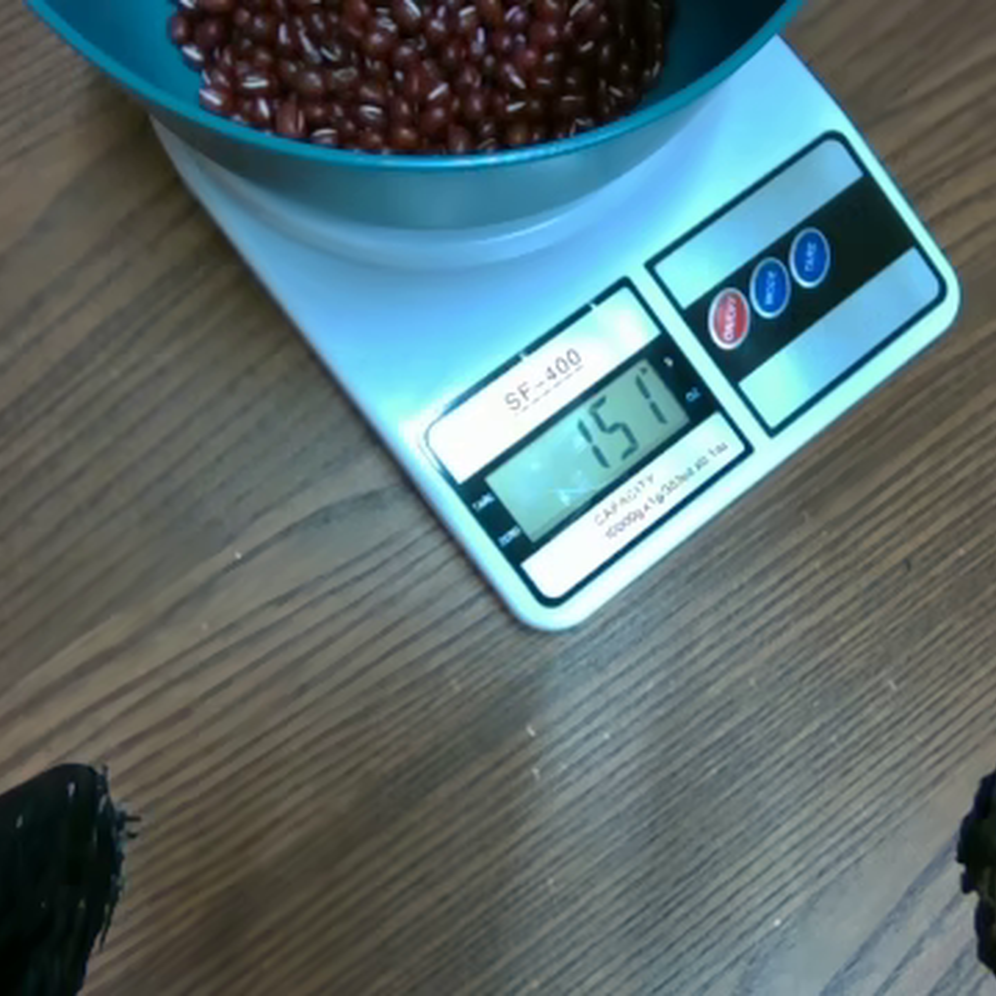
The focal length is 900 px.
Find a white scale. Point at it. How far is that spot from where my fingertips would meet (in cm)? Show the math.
Where the fingertips would meet: pixel (549, 819), depth ≈ 9.5 cm
White scale: pixel (593, 358), depth ≈ 22.7 cm
Forward = object depth − fingertip depth = 22.7 − 9.5 = 13.2 cm
Right of the fingertips ≈ 1.0 cm
Down from the fingertips ≈ -7.0 cm
Distance = √(forward² + right² + down²) = √(13.2² + 1.0² + (-7.0)²) = 15.0 cm
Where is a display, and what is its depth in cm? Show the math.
Location: (618, 427)
Edge pixels: (507, 511), (667, 388)
Span in pixels = √((667 − 507)² + (511 − 388)²) = 202 px
Actual span ≈ 5.2 cm
Depth = focal length × actual span ÷ span in pixels = 900 × 5.2 ÷ 202 = 23.2 cm
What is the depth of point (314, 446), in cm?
23.7
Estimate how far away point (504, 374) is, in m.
0.224
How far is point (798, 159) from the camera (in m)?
0.240
